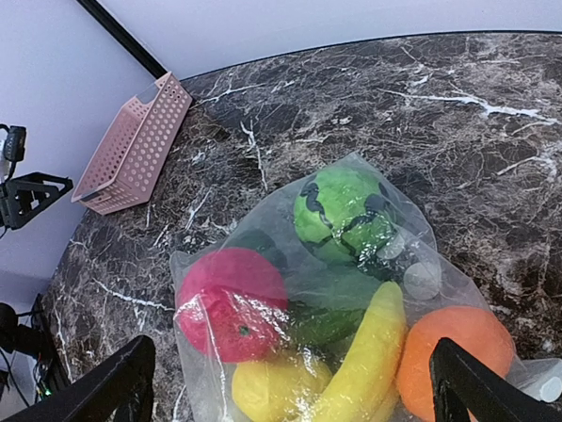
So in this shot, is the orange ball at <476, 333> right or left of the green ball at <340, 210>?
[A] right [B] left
A
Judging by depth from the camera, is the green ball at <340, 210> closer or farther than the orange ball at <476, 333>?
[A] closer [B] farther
B
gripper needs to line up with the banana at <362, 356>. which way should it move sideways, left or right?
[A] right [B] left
A
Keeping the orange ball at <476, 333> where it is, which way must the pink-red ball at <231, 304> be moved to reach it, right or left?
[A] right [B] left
A
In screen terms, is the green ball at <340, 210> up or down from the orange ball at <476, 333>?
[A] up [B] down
A
